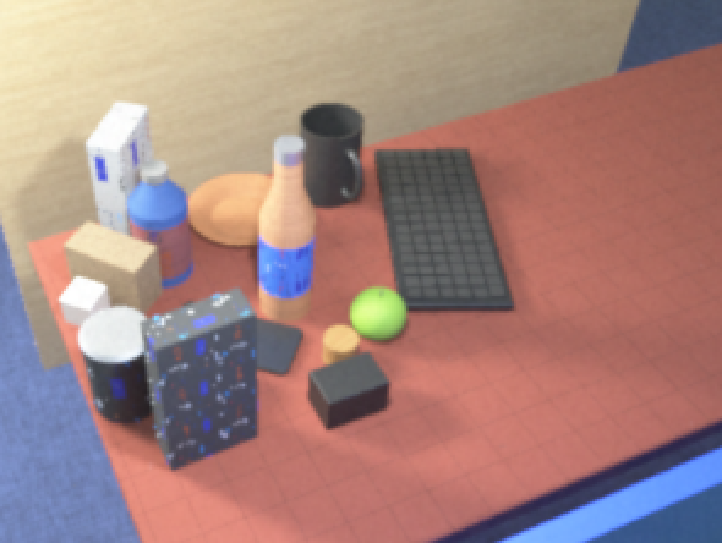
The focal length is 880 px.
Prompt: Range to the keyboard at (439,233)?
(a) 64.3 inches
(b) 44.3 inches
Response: b

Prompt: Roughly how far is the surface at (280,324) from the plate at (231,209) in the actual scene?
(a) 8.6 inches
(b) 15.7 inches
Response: a

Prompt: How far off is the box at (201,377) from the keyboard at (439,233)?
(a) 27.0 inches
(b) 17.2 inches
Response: b

